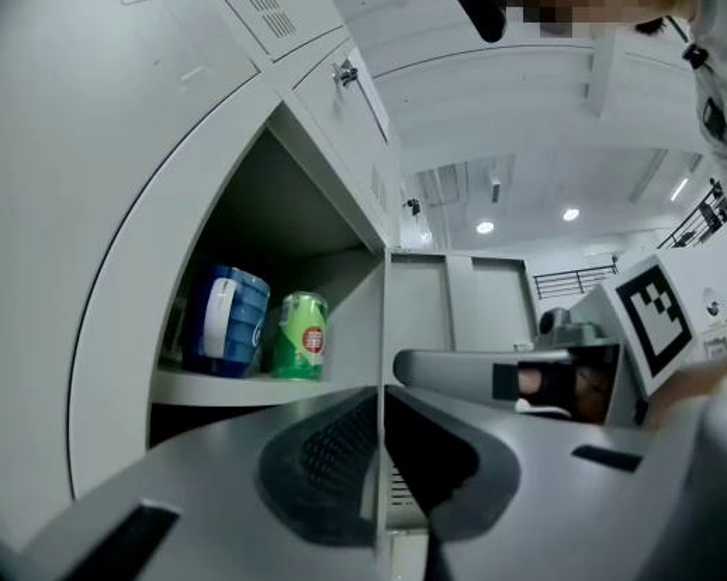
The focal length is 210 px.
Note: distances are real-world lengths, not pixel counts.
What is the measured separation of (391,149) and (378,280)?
36.2 centimetres

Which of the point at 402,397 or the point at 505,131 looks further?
the point at 505,131

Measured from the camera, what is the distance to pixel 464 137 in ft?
4.31

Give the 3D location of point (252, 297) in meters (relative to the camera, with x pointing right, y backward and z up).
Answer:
(-0.100, -0.180, -0.007)

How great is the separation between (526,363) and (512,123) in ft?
6.47

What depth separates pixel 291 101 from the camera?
0.474 feet

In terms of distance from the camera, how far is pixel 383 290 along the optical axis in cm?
32.4

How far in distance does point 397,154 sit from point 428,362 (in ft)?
1.94

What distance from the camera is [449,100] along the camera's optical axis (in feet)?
3.78

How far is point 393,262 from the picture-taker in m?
0.34

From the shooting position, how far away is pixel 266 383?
0.17 m

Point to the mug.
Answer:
(229, 322)

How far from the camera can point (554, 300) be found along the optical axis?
4347 mm

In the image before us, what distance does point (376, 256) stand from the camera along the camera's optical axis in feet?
1.17

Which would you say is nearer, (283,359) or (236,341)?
(236,341)

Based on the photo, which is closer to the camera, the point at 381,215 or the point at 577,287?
the point at 381,215

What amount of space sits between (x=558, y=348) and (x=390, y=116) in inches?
73.42

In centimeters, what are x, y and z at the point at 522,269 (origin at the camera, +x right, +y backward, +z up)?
(27.3, -30.8, 3.6)
